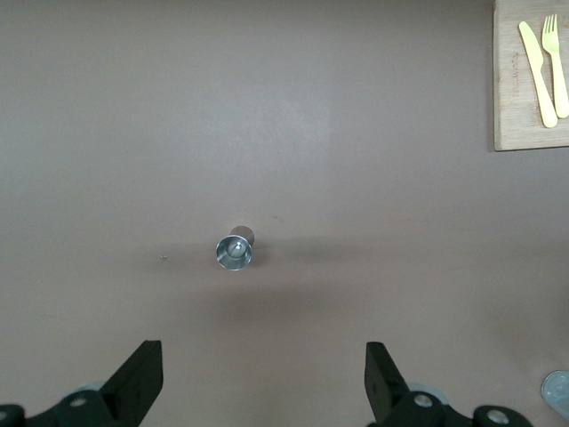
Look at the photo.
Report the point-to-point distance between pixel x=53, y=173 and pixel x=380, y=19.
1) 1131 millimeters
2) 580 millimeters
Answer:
2
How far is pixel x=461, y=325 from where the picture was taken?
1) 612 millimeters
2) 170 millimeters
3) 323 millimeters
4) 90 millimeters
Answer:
1
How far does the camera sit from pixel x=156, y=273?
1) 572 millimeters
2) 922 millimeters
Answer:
1
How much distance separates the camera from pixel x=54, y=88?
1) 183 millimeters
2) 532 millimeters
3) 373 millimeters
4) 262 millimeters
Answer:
2
